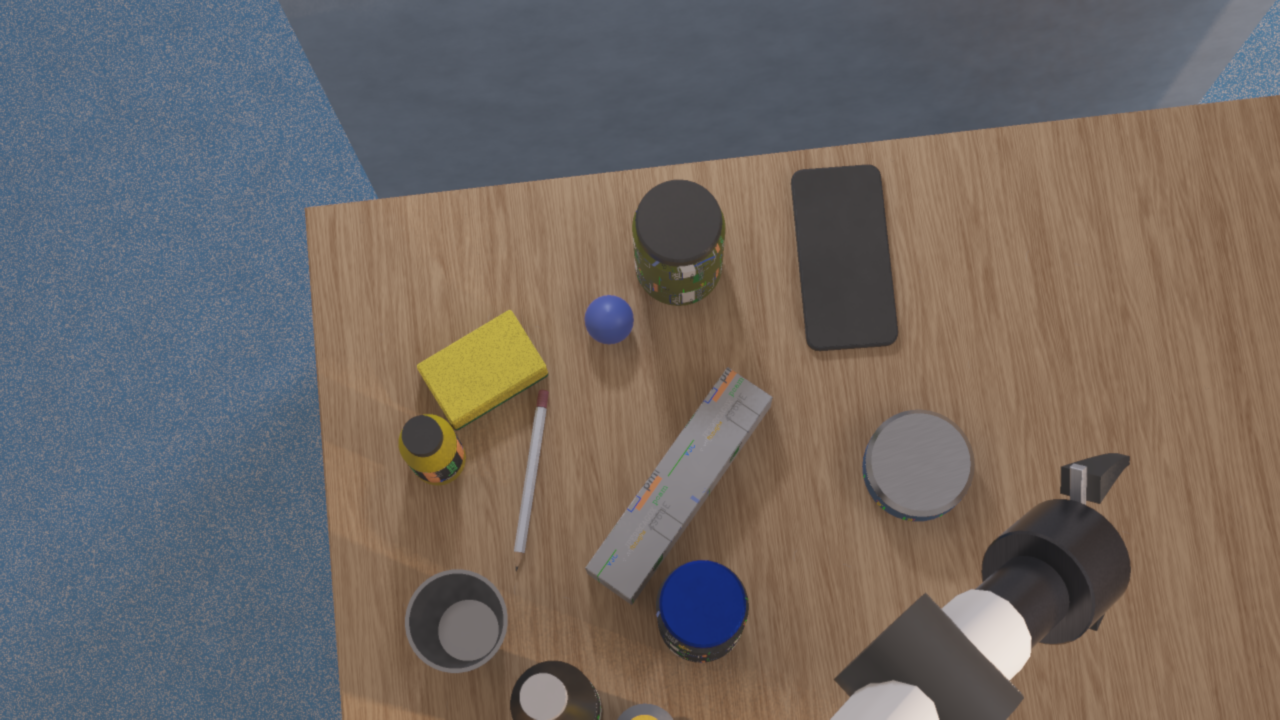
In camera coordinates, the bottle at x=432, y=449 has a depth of 1.33m.
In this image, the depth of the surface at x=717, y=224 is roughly 1.35m.
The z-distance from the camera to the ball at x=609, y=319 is 1.41m.
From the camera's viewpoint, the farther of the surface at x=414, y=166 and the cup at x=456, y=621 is the surface at x=414, y=166.
